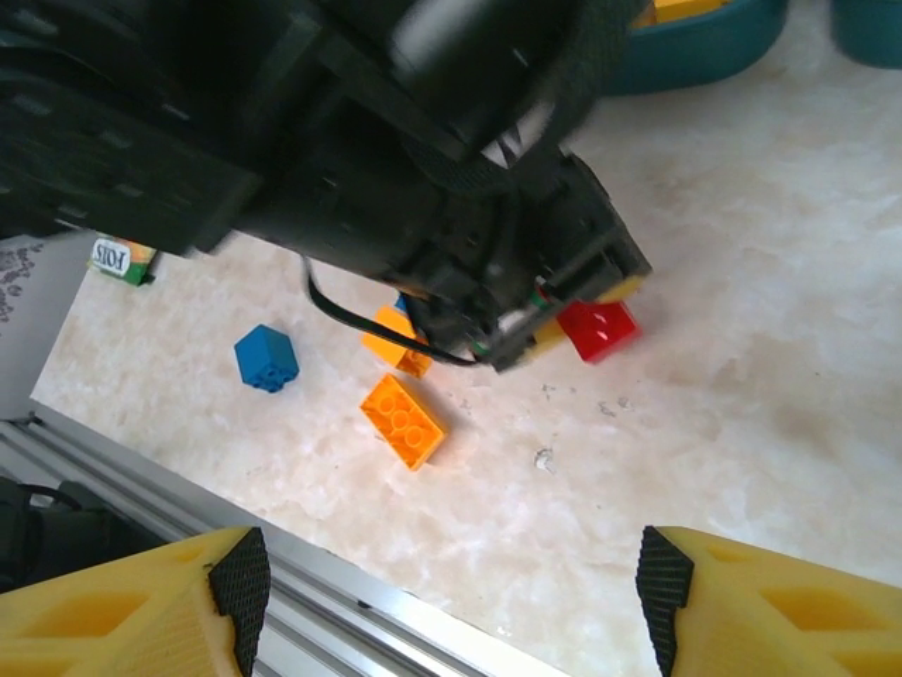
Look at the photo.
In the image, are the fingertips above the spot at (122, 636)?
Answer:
yes
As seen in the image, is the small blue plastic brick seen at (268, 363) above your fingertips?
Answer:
yes
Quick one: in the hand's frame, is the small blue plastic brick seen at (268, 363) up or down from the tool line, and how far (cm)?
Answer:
down: 12.3 cm
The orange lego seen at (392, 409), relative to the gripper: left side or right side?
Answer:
left
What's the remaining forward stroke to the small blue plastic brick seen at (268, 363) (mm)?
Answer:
about 305 mm
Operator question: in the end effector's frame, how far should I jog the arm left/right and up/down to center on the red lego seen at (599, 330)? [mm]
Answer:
right: 77 mm; down: 46 mm
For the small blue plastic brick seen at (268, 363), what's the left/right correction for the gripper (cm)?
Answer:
left: 13.8 cm
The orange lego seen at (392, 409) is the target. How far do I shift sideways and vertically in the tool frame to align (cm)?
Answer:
left: 3.8 cm; down: 12.4 cm
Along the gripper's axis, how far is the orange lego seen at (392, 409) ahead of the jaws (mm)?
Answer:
about 240 mm
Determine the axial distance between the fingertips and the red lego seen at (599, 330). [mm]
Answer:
about 193 mm
